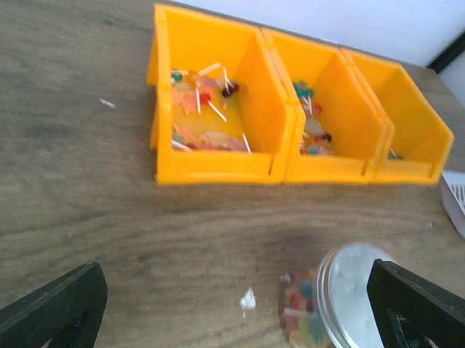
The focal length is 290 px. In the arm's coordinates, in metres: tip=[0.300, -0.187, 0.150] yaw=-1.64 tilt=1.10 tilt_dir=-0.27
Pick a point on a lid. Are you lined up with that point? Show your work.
Lid: pixel (344, 308)
Going straight down, the gripper lands at: (166, 332)
Error right in the picture: about 0.103 m
Error up in the picture: about 0.010 m
Picture right, in the arm's axes = (cos(yaw), sin(yaw)) = (cos(-1.64), sin(-1.64)) = (-0.069, -0.998)
Picture up, in the arm's axes = (-sin(yaw), cos(yaw)) = (0.998, -0.069)
Move = error right * picture right + error up * picture up = 0.103 * (-0.069, -0.998) + 0.010 * (0.998, -0.069) = (0.003, -0.103) m
Target = tip + move = (0.300, -0.187) + (0.003, -0.103) = (0.303, -0.290) m
Distance to move = sqrt(0.003^2 + (-0.103)^2) = 0.103 m
Lined up (within 0.02 m)? 0.103 >= 0.02, so no
